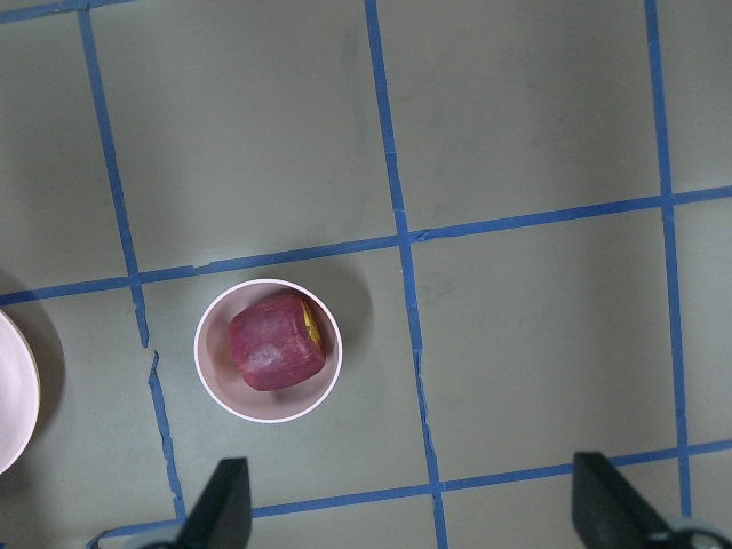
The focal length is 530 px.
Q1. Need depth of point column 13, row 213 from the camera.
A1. 46.2 cm.

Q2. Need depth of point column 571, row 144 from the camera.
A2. 45.9 cm.

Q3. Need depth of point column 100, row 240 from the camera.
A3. 46.6 cm.

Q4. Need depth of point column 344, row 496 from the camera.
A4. 50.2 cm.

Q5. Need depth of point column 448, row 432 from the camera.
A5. 49.3 cm.

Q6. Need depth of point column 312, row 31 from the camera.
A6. 44.4 cm.

